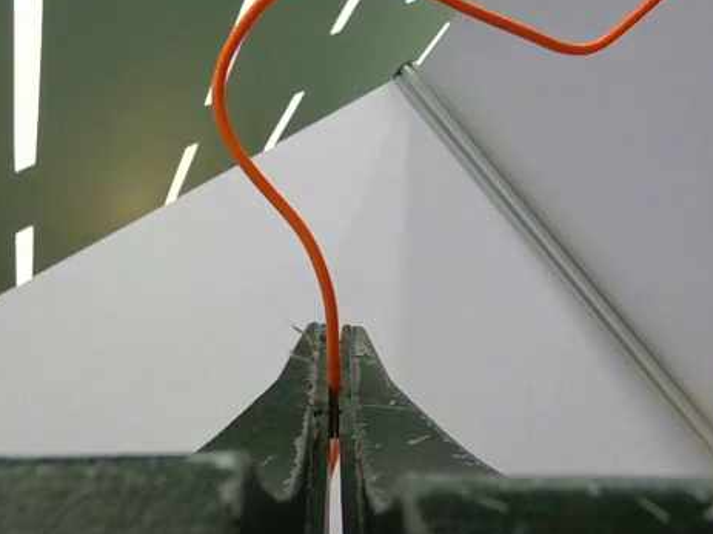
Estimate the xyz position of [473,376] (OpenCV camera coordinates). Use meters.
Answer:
(0.149, 0.140, 0.859)

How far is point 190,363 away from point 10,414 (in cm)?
18.1

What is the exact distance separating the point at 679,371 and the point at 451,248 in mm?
373

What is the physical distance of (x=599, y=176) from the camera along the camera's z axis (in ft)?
2.94

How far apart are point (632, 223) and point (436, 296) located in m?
0.28

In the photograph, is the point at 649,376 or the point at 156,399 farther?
the point at 649,376

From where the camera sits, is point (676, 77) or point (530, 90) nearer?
point (676, 77)

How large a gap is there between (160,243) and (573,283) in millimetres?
595

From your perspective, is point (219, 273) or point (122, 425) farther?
point (219, 273)

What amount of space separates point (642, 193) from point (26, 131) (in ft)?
7.21

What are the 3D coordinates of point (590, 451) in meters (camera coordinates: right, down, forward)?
(0.307, 0.243, 0.884)

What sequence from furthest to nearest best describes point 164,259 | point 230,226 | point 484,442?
point 230,226, point 164,259, point 484,442

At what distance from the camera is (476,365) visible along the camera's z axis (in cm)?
86.9

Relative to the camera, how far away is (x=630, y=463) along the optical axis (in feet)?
2.92

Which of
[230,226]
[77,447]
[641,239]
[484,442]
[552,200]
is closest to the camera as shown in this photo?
[484,442]

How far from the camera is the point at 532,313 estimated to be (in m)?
0.95

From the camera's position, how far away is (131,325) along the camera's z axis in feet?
2.33

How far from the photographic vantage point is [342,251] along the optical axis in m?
0.87

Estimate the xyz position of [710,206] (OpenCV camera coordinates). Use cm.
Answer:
(42.8, -7.3, 81.1)

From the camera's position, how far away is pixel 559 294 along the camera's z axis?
98.5 cm

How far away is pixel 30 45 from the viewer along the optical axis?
211.6 centimetres

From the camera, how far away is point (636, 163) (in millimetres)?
850

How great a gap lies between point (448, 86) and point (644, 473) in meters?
0.61
